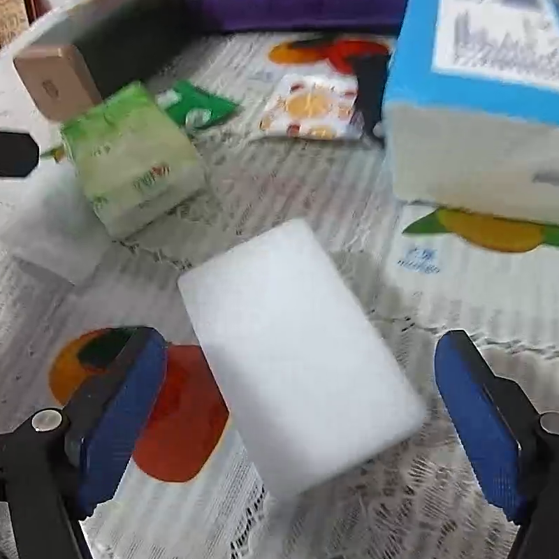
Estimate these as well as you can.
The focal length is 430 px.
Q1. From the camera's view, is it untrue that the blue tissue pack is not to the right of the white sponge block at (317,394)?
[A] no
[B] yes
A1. [B]

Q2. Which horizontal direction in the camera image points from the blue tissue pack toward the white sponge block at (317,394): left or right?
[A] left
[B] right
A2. [A]

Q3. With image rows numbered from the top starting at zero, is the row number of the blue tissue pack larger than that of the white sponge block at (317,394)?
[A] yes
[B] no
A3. [B]

